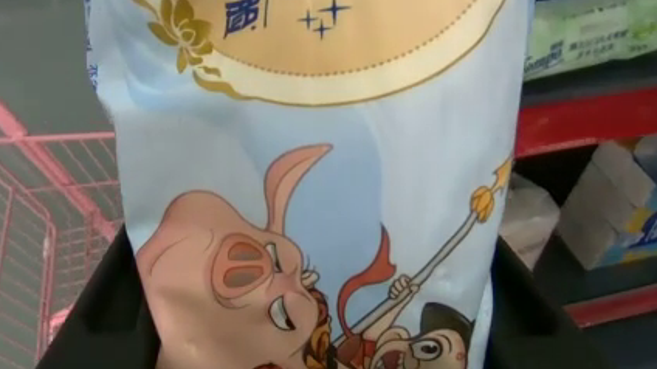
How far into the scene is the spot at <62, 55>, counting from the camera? 6.2 feet
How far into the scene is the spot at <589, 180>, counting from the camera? 2.5 feet
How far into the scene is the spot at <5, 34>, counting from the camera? 6.3 feet
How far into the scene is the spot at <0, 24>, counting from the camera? 6.5 feet
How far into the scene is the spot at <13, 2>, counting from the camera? 6.8 feet
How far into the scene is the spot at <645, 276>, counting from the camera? 2.8 feet
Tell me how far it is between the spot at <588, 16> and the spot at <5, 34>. 7.2 feet
